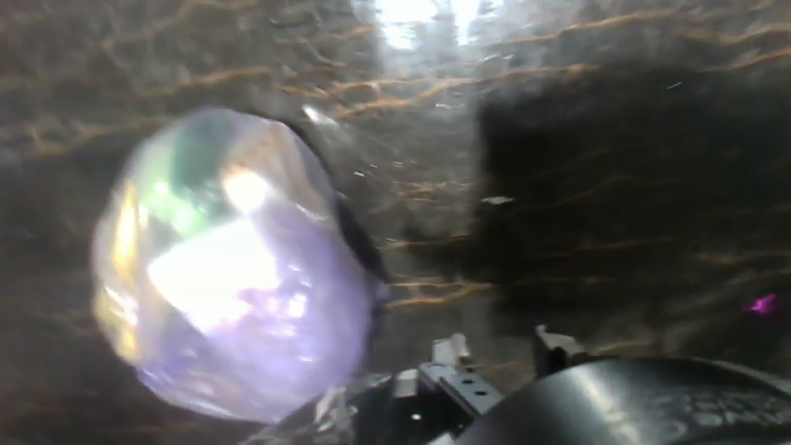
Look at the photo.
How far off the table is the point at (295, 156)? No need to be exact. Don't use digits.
Four centimetres.

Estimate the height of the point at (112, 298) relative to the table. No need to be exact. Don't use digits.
Ten centimetres.

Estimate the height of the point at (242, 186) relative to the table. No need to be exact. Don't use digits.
Nine centimetres.

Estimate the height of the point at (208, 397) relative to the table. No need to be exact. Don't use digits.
Eleven centimetres.

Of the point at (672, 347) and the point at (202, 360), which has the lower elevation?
The point at (672, 347).

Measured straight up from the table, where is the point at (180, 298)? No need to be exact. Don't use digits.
Twelve centimetres.

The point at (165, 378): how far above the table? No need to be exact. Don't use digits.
Eleven centimetres.

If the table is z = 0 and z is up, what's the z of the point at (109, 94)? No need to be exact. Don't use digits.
Zero centimetres.

